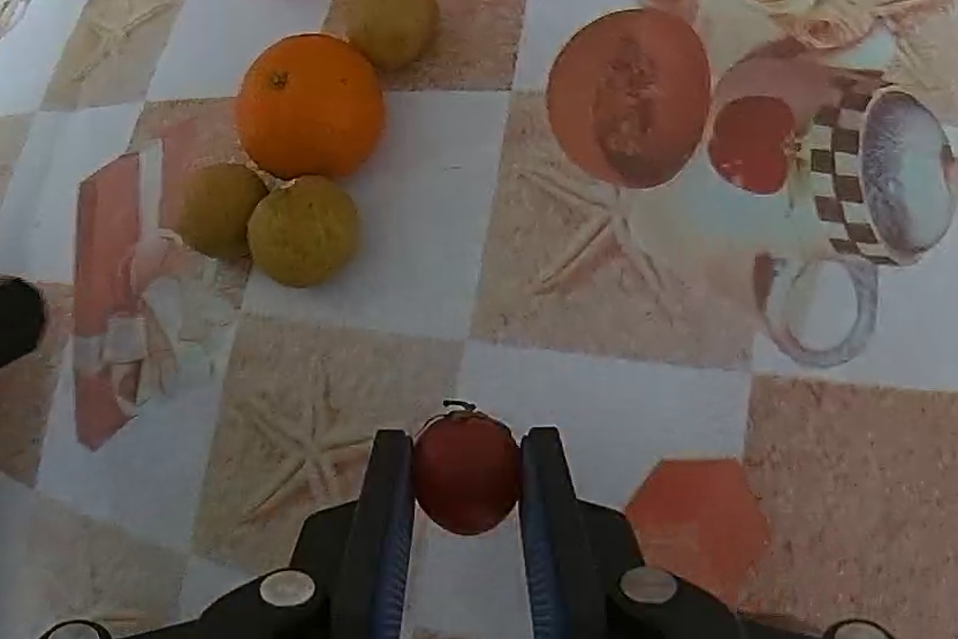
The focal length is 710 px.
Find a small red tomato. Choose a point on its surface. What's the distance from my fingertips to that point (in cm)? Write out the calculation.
Where the fingertips would meet: pixel (466, 470), depth ~ 12.9 cm
Small red tomato: pixel (465, 469), depth ~ 11.6 cm
Ahead = object depth - fingertip depth = 11.6 - 12.9 = -1.3 cm
Right of the fingertips ~ 0.0 cm
Down from the fingertips ~ -0.4 cm
Distance = sqrt(ahead**2 + right**2 + down**2) = sqrt((-1.3)**2 + 0.0**2 + (-0.4)**2) = 1.4 cm
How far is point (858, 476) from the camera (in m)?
0.128
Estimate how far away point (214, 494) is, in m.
0.168
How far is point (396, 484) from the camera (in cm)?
10.1
